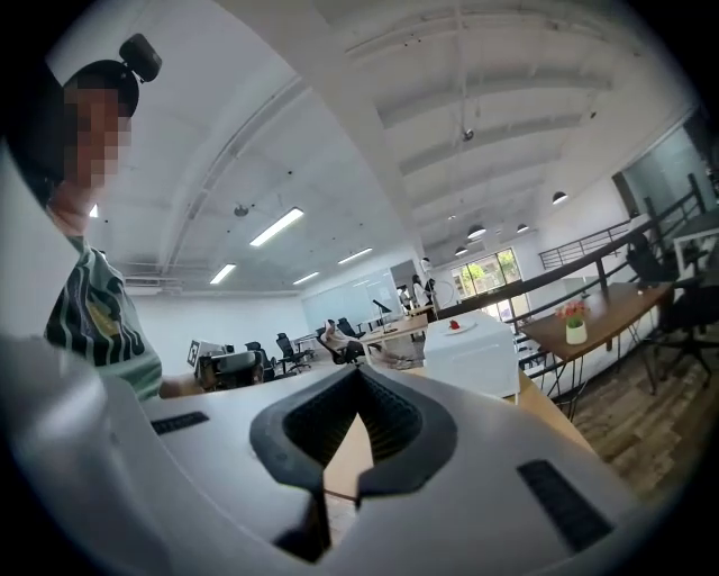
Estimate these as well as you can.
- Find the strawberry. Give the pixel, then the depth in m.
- <455, 325>, 0.62 m
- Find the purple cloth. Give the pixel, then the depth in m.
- No purple cloth in view, so I can't say.
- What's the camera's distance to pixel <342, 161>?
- 2.60 m.
